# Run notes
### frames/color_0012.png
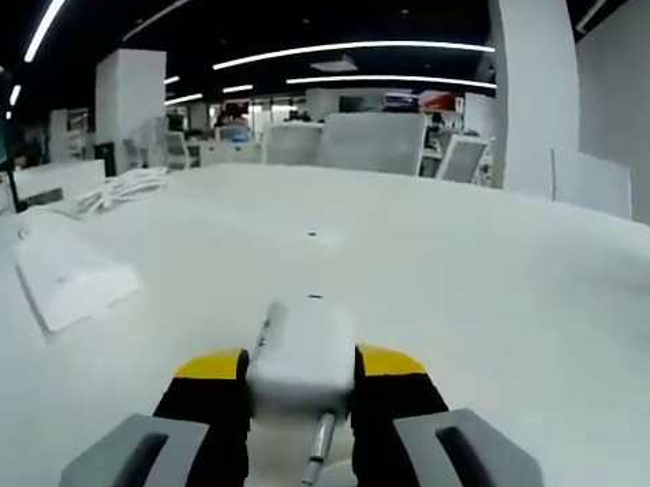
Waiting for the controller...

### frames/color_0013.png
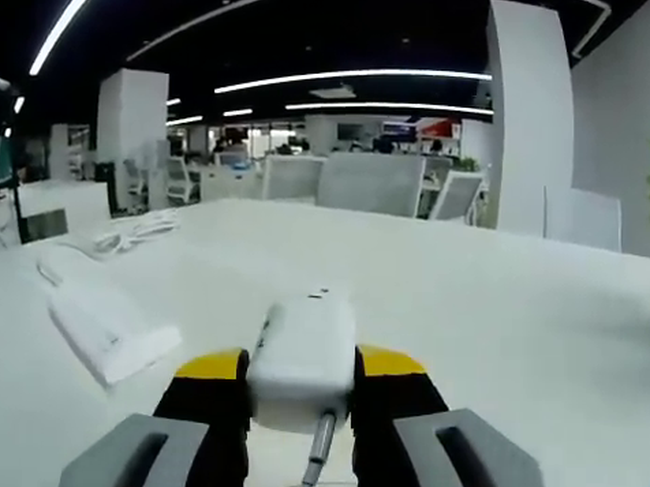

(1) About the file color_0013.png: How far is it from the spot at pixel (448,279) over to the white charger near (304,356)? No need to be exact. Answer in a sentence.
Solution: That's roughly 0.42 m.
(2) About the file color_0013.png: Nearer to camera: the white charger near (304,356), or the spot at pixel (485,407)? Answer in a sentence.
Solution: The white charger near (304,356) is closest.
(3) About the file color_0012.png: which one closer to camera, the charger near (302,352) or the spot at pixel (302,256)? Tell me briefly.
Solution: Looks like the charger near (302,352).
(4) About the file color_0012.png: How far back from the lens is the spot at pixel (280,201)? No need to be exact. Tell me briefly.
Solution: 0.51 m, roughly.
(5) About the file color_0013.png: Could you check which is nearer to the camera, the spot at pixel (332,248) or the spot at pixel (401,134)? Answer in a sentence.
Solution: I'd say the spot at pixel (332,248).
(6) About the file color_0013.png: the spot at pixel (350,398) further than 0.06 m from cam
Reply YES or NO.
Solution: YES
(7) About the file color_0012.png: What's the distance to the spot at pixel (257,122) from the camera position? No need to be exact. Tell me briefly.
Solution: Approximately 4.54 m.
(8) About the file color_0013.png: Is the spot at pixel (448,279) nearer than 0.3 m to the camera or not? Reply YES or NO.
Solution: NO
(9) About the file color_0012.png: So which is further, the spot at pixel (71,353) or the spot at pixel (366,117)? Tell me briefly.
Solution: Probably the spot at pixel (366,117).
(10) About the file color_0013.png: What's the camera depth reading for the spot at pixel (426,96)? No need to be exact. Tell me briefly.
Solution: Looks like 4.35 m.
